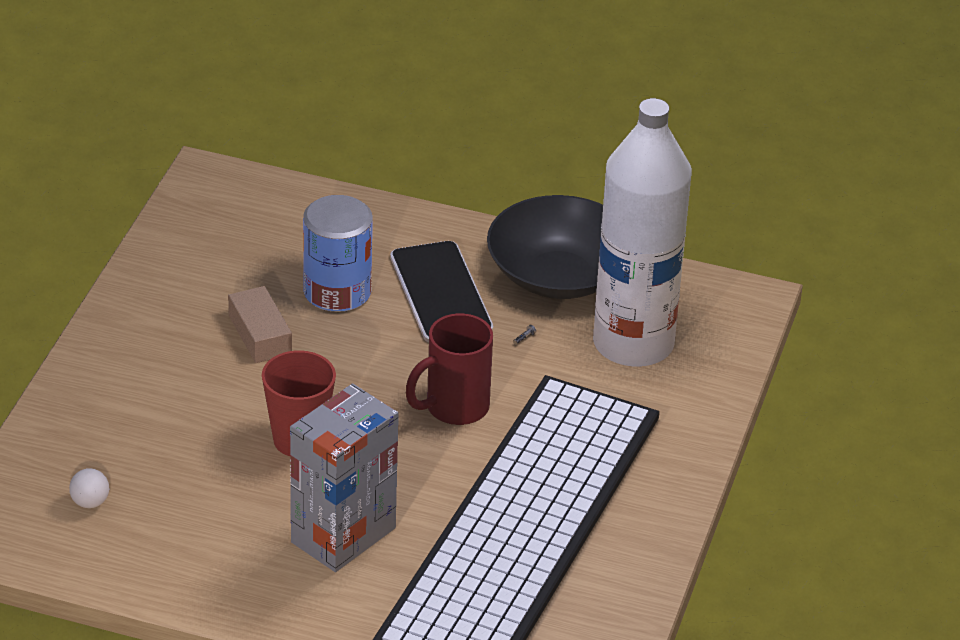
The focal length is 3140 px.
What depth does the camera see the keyboard at x=523, y=518 at? Measure in m. Number only.
=> 3.14
distance camera the box at x=343, y=477
Measure in m. Number only.
=> 3.02
Estimate the distance from the camera to the surface at x=572, y=423. Measure in m. Number only.
=> 3.25
The surface at x=106, y=576: less than 2.4 m from camera? (Y/N)
=> N.
How far is the surface at x=489, y=348 from where the picture was taken? Measure in m. Number only.
=> 3.22
Give me the difference in range between the surface at x=76, y=135 and the phone at x=437, y=283, the first being farther. Measure in m. Number only.
=> 1.66
For this image, determine the depth of the surface at x=257, y=326. Measure in m. Number only.
=> 3.33
